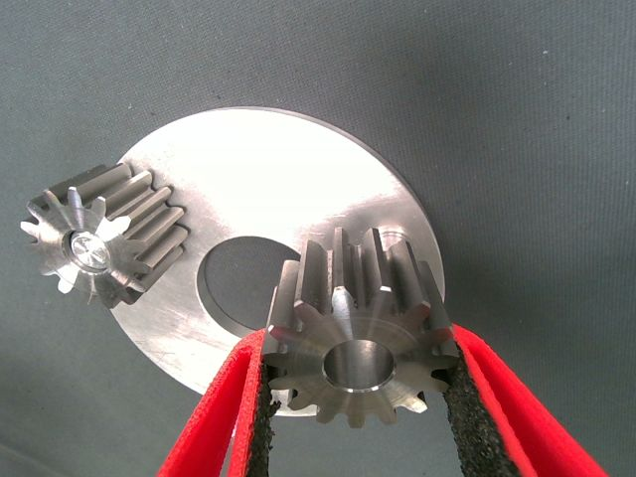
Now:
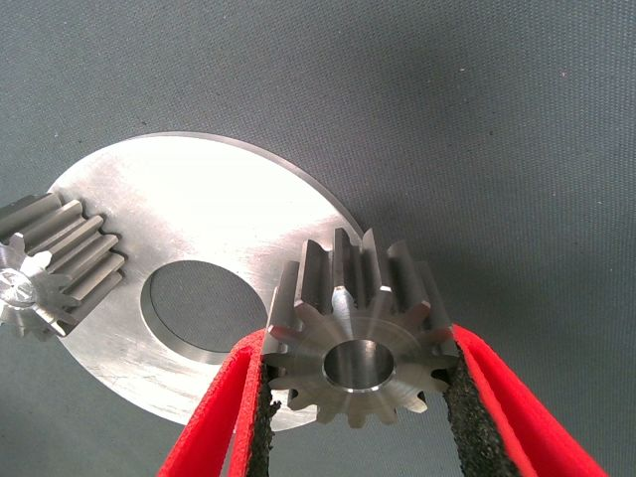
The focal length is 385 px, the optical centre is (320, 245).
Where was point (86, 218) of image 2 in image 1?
[155, 189]
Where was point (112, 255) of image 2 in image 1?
[176, 228]
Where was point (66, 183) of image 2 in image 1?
[137, 154]
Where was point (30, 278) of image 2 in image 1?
[106, 243]
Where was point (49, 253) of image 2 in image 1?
[128, 218]
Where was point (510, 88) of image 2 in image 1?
[593, 72]
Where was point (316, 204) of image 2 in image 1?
[386, 183]
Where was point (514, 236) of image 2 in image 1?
[580, 223]
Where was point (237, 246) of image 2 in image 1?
[301, 224]
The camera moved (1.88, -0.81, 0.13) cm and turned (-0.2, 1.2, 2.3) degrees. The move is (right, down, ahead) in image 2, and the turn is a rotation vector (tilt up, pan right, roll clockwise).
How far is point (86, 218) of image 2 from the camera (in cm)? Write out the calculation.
Same point in image 1: (155, 189)
Lens distortion: small
Without the rotation = (155, 189) rotated by (0.2, -1.2, -2.3) degrees = (143, 194)
Shift in x = 143 - 86 = 57 px
Pixels from centre = 143 - 320 = -177 px
Depth = (focal length * move right - pixels from centre * move ahead) / shift = (385 * 1.88 - (-177) * 0.13) / 57 = (723.8 - (-23.01)) / 57 = 746.81 / 57 = 13.1 cm
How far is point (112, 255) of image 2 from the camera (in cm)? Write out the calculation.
Same point in image 1: (176, 228)
Lens distortion: small
Without the rotation = (176, 228) rotated by (0.2, -1.2, -2.3) degrees = (166, 233)
Shift in x = 166 - 112 = 54 px
Pixels from centre = 166 - 320 = -154 px
Depth = (focal length * move right - pixels from centre * move ahead) / shift = (385 * 1.88 - (-154) * 0.13) / 54 = (723.8 - (-20.02)) / 54 = 743.82 / 54 = 13.8 cm
